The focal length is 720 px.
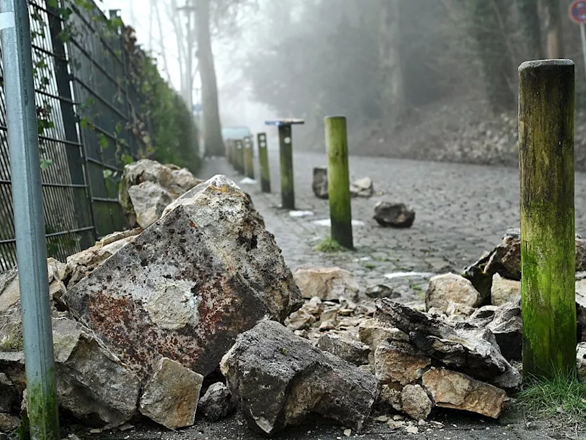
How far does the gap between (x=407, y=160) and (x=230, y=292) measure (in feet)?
63.2

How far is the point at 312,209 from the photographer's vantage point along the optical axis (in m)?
10.9

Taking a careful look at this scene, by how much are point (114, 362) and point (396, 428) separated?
1157 mm

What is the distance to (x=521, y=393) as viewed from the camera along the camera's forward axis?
9.86 ft

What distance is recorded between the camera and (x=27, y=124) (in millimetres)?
2470

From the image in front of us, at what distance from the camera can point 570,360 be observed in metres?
3.01

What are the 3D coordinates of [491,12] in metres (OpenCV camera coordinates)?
(5.95, -6.23, 21.48)

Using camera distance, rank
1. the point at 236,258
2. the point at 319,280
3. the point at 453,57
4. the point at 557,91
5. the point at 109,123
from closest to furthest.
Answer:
the point at 557,91 → the point at 236,258 → the point at 319,280 → the point at 109,123 → the point at 453,57

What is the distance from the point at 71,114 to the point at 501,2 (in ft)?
62.0

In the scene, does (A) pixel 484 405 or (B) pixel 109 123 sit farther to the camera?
(B) pixel 109 123

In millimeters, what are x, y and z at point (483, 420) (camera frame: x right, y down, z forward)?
(766, 804, 2881)

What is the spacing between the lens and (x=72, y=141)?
5.55 meters

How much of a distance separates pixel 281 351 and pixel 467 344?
754 millimetres

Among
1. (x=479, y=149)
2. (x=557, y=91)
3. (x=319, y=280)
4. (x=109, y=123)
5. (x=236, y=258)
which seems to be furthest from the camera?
(x=479, y=149)

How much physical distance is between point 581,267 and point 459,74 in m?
24.7

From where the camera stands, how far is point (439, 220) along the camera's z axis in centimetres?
922

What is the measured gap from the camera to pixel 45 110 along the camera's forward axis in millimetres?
4950

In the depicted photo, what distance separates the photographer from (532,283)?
3.00 m

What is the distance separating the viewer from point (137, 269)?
130 inches

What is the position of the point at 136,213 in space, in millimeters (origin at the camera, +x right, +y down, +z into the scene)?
(-1100, -48, 5148)

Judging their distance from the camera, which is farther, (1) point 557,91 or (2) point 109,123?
(2) point 109,123

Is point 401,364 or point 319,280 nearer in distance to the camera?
point 401,364

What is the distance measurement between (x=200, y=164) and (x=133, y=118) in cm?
1176
